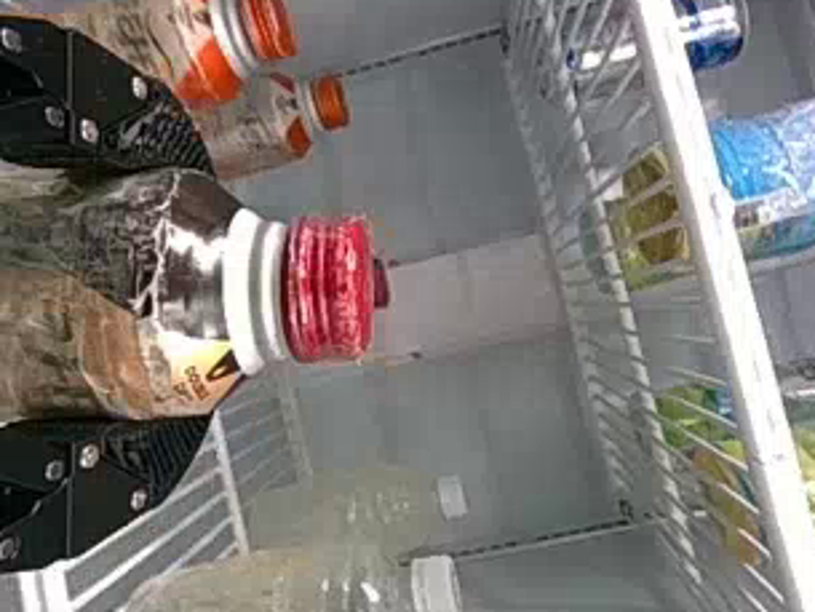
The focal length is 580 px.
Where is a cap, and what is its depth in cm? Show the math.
Position in the image: (428, 581)
Edges: (412, 583), (458, 583)
Size in pixels = 458 - 412 = 46 px
Real size ≈ 2.1 cm
Distance = focal length × real size / size in pixels = 580 × 2.1 / 46 = 26.5 cm
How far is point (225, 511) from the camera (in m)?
0.412
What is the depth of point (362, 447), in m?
0.569
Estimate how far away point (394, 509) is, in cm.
40.6
